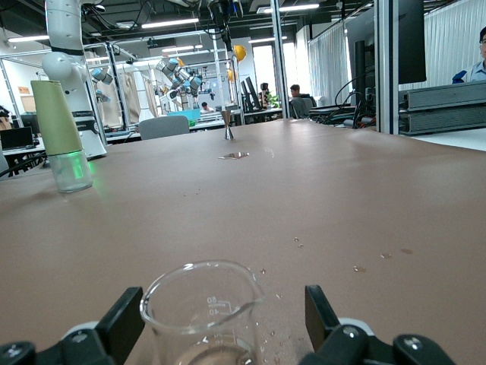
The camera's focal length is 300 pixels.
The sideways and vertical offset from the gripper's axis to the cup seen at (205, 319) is 1 cm left and 2 cm down.
